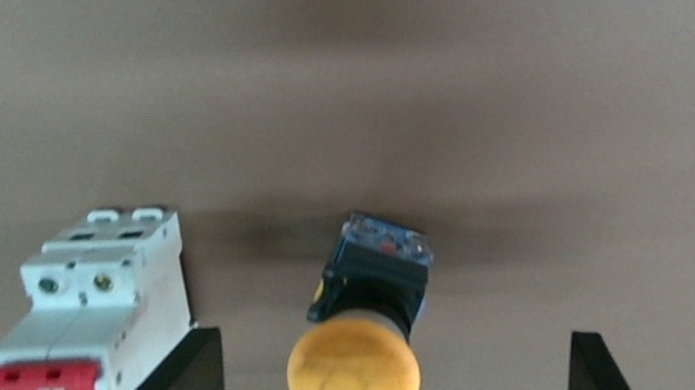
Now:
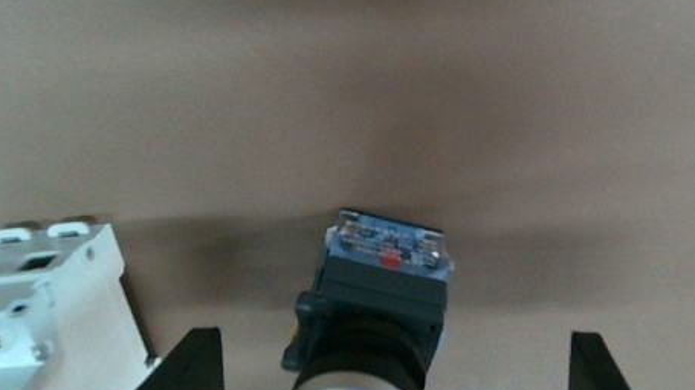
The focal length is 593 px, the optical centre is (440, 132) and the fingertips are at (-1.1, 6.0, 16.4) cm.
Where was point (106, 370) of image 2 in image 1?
[168, 321]
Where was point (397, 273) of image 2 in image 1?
[393, 257]
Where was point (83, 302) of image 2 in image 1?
[160, 266]
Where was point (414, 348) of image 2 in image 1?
[405, 305]
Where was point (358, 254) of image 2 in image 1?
[365, 243]
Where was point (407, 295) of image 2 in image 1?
[400, 272]
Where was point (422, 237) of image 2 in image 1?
[410, 236]
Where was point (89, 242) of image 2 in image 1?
[164, 224]
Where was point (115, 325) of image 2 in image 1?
[174, 289]
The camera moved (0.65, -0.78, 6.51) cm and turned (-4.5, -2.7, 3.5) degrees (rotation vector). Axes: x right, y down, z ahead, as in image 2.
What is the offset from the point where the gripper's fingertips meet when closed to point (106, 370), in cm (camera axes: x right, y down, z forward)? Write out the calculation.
Same point in image 1: (168, 321)
Lens distortion: small
With the camera's turn undone = (168, 321) rotated by (4.5, 2.7, -3.5) degrees = (217, 282)
Parallax in x = 217 - 106 = 111 px
Pixels from centre = 217 - 440 = -223 px
Depth = (focal length * move right - pixels from centre * move ahead) / parallax = (593 * 0.65 - (-223) * 6.51) / 111 = (385.45 - (-1451.73)) / 111 = 1837.18 / 111 = 16.6 cm
Right of the camera ≈ -9.5 cm
Down from the camera ≈ 6.8 cm
From the fingertips = (right, down, depth) - fingertips = (-9.5, 6.8, 16.6) - (-1.1, 6.0, 16.4) = (-8.4, 0.8, 0.2) cm
Would closing now pinch that exact spot? no
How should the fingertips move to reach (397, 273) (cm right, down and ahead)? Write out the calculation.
Same point in image 1: (393, 257)
Lens distortion: small
With the camera's turn undone = (393, 257) rotated by (4.5, 2.7, -3.5) degrees = (428, 211)
Parallax in y = 211 - 273 = -62 px
Pixels from centre = 211 - 132 = 79 px
Depth = (focal length * move down - pixels from centre * move ahead) / parallax = (593 * (-0.78) - 79 * 6.51) / (-62) = (-462.54 - 514.29) / (-62) = -976.83 / (-62) = 15.8 cm
Right of the camera = (x - centre x) * depth / focal length = (397 - 440) * 15.8 / 593 = -1.1 cm
Down from the camera = (y - centre y) * depth / focal length = (273 - 132) * 15.8 / 593 = 3.8 cm
From the fingertips = (right, down, depth) - fingertips = (-1.1, 3.8, 15.8) - (-1.1, 6.0, 16.4) = (0.0, -2.2, -0.6) cm
Would closing now pinch that exact spot? no
